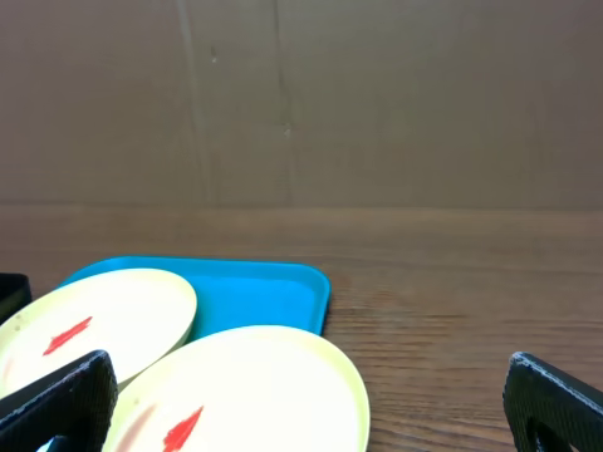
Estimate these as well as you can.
the spot at x=142, y=338 camera depth: 38.5 centimetres
the spot at x=122, y=21 camera depth: 59.8 centimetres
the spot at x=398, y=118 camera depth: 57.4 centimetres
the spot at x=96, y=236 camera depth: 61.3 centimetres
